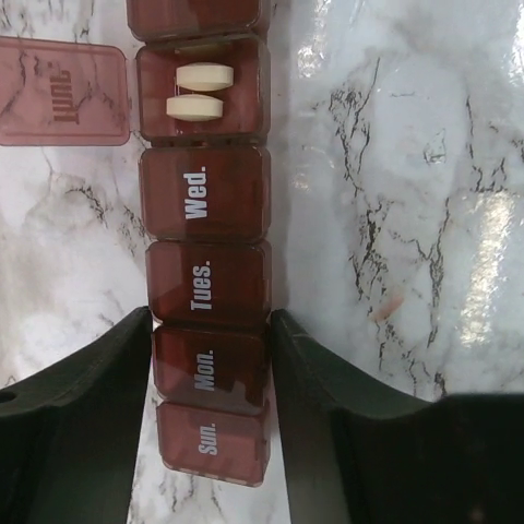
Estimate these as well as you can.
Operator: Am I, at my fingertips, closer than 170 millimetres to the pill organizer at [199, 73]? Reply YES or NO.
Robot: YES
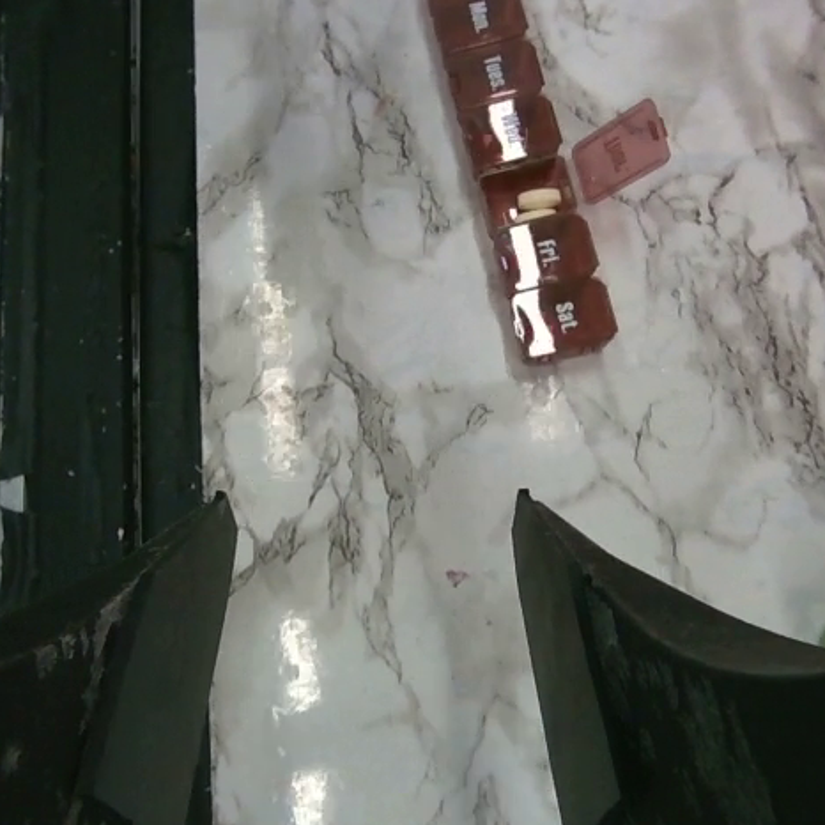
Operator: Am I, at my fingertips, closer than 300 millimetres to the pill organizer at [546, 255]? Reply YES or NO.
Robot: YES
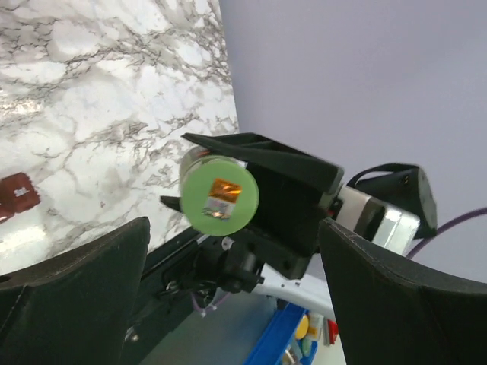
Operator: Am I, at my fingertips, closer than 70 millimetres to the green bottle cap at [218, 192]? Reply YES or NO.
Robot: YES
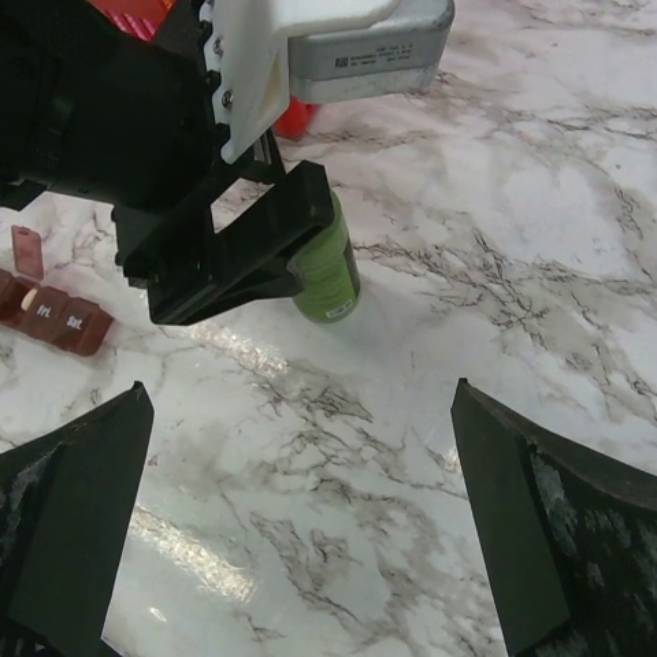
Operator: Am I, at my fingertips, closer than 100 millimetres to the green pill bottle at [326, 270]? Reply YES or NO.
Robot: NO
